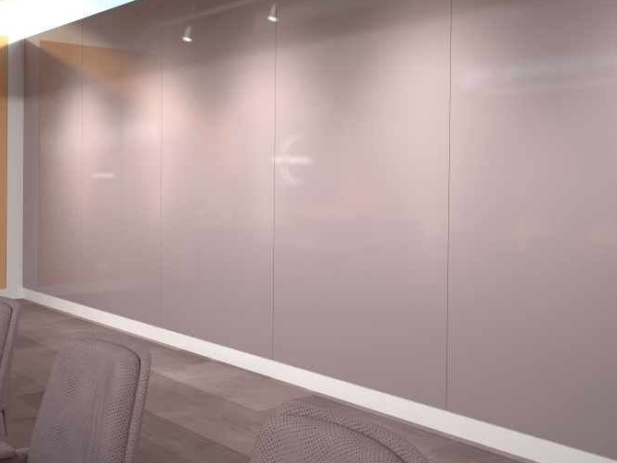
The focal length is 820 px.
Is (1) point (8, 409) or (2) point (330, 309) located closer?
(1) point (8, 409)

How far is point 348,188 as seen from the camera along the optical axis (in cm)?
526

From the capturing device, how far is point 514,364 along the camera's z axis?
4.39m

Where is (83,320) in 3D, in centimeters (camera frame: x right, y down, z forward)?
(-224, 89, 804)

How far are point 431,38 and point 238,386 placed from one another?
8.65ft

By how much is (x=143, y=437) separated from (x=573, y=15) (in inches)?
123

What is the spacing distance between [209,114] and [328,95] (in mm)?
1383

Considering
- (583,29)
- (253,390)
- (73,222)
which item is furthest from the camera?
(73,222)

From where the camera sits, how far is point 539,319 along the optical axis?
4260 millimetres

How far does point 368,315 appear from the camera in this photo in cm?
517

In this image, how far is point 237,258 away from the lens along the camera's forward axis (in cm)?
618

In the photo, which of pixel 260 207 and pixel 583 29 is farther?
pixel 260 207

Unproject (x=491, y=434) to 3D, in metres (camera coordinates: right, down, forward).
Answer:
(0.97, 1.08, 4.52)

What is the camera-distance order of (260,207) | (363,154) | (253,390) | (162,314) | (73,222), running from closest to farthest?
(363,154)
(253,390)
(260,207)
(162,314)
(73,222)

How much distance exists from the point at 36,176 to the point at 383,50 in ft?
17.6

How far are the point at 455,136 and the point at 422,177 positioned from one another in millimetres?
323

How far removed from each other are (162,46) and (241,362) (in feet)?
9.08

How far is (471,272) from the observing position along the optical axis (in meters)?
4.57

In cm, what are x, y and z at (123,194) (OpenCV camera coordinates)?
(-172, -35, 750)

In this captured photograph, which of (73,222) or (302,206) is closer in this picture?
(302,206)

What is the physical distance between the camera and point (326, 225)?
5421 millimetres

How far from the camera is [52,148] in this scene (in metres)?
8.68

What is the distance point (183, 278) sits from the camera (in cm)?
676
